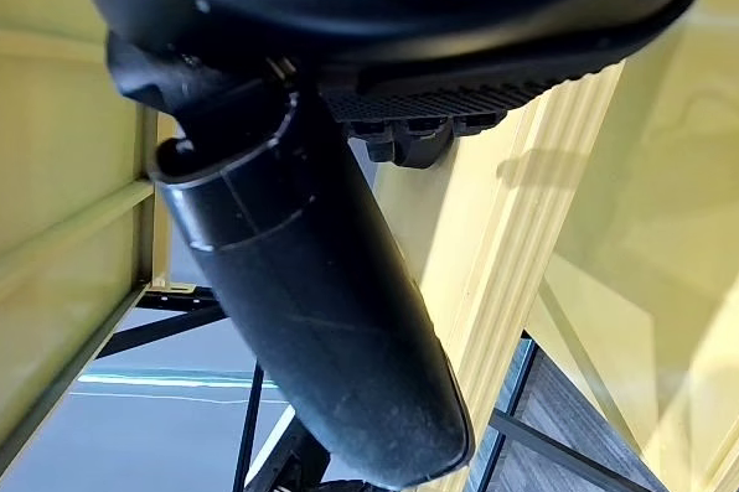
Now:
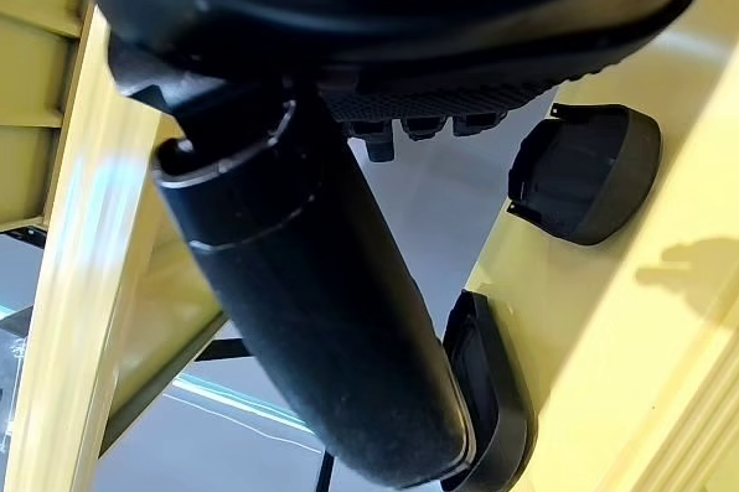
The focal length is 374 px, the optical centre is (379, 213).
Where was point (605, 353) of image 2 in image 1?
[442, 258]
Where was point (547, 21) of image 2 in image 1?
on the gripper
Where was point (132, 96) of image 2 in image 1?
on the gripper
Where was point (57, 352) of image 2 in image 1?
out of view
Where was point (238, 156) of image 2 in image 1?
on the gripper
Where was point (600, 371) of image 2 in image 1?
[439, 273]
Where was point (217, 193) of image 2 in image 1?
on the gripper
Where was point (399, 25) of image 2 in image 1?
on the gripper
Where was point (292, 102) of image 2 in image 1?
on the gripper
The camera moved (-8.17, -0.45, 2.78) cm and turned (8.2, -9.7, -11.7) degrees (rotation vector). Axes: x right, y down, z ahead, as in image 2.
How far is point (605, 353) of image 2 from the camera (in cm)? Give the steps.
Same point in image 1: (442, 258)
Lens distortion: small
Corrected for the turn = (442, 258) rotated by (-8.2, 9.7, 11.7) degrees = (495, 336)
Disparity in x = 495 - 605 = -110 px
Pixels from centre = 495 - 379 = 116 px
Depth = (focal length * move right - pixels from centre * move ahead) / disparity = (374 * (-8.17) - 116 * 2.78) / (-110) = (-3055.58 - 322.48) / (-110) = -3378.06 / (-110) = 30.7 cm
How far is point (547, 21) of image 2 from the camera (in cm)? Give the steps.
Same point in image 1: it moves with the camera, so can't triangulate
Depth ~ 5.5 cm
